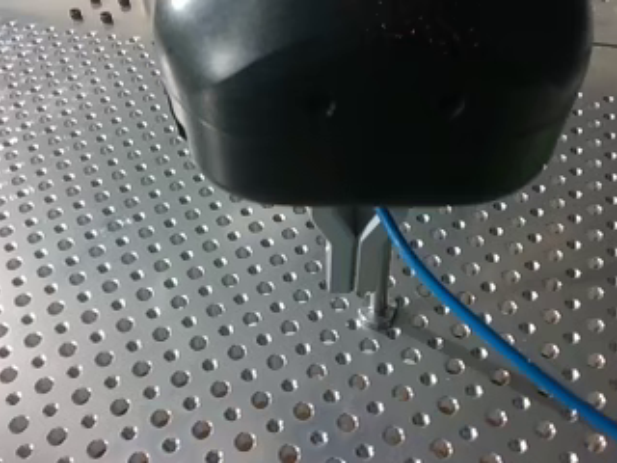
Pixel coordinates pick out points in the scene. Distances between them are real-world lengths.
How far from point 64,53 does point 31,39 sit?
0.04 meters

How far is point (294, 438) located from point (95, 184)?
0.696 ft

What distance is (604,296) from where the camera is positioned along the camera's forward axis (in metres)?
0.29

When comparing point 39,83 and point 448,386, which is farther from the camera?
point 39,83

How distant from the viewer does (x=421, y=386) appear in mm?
262

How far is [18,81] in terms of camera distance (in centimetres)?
44.7

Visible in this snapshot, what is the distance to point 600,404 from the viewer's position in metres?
0.25

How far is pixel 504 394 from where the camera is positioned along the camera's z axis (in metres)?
0.26

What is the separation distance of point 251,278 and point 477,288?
0.12m

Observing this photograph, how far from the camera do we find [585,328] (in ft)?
0.91

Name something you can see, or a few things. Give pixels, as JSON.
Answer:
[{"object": "blue cable", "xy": [513, 355]}]

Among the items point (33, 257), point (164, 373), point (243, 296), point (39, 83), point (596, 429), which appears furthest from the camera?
point (39, 83)

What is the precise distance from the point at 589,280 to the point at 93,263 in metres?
0.26

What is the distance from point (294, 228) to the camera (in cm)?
33.2

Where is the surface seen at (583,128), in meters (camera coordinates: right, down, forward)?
(0.175, -0.066, 0.377)

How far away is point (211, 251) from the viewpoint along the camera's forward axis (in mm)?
323

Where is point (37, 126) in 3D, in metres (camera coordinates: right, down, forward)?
(-0.187, -0.072, 0.409)

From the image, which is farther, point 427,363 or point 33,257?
point 33,257
